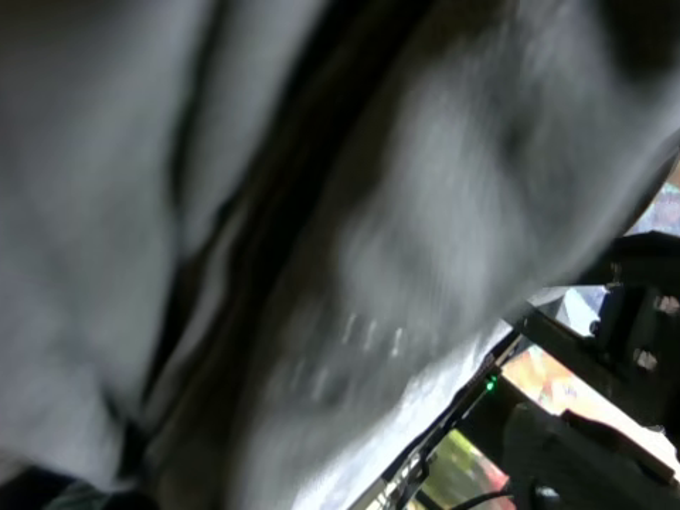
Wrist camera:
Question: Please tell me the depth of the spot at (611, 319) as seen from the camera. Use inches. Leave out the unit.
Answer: 7.0

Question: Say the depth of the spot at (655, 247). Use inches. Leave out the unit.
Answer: 6.6

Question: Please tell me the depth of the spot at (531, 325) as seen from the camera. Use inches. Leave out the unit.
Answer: 7.3

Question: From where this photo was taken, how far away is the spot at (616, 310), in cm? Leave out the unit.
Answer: 17.7

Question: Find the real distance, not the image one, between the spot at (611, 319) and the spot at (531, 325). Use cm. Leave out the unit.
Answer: 2.9

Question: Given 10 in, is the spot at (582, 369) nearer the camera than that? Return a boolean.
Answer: True

